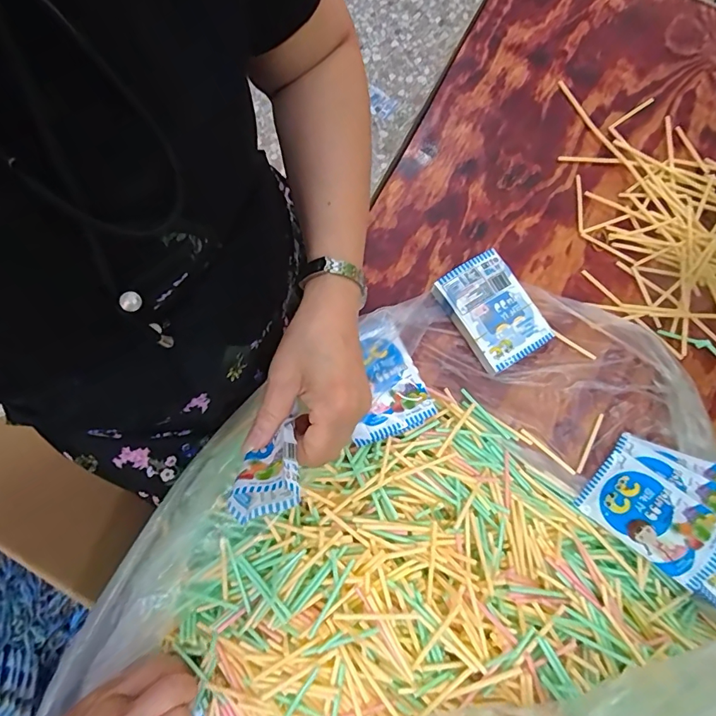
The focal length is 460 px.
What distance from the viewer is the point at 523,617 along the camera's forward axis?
363 mm

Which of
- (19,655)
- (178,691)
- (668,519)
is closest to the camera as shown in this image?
(178,691)

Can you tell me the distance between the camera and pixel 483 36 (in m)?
0.529

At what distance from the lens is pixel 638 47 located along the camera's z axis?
0.538m

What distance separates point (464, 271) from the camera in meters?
0.448

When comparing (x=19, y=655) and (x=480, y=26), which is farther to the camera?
(x=19, y=655)

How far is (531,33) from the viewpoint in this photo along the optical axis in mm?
538

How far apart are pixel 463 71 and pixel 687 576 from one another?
0.545m

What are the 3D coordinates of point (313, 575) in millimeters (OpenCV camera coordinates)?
(-36, 173, 371)

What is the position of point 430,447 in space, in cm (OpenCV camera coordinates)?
(6.5, 8.0, 41.7)

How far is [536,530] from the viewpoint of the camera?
40.3cm

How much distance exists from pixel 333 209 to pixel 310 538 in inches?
9.95

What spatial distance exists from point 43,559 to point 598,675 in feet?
1.727

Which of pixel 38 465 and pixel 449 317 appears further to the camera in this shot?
pixel 38 465

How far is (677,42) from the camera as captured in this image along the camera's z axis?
0.541 metres

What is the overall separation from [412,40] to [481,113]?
0.971m

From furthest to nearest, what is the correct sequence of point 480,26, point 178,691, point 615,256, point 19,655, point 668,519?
1. point 19,655
2. point 480,26
3. point 615,256
4. point 668,519
5. point 178,691

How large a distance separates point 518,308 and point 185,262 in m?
0.309

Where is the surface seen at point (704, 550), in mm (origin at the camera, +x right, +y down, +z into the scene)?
(280, 155, 383)

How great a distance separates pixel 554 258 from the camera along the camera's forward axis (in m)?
0.484

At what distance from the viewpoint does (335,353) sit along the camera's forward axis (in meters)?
0.302

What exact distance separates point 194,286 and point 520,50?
0.475m

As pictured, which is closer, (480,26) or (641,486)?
(641,486)
